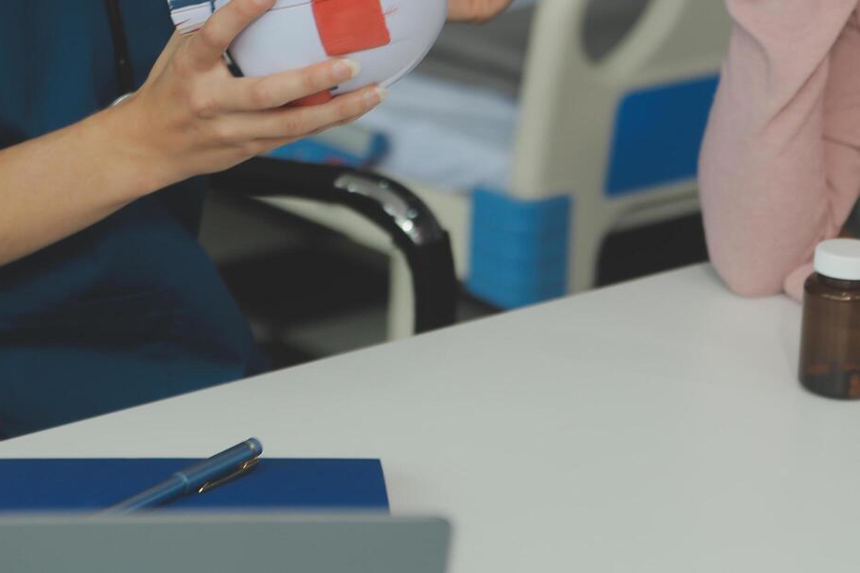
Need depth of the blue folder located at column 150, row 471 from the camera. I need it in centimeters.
125.2 cm.

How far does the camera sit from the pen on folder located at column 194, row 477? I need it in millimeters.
1225 mm.

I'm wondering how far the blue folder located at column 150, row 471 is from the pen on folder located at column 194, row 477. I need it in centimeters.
3.7 cm.

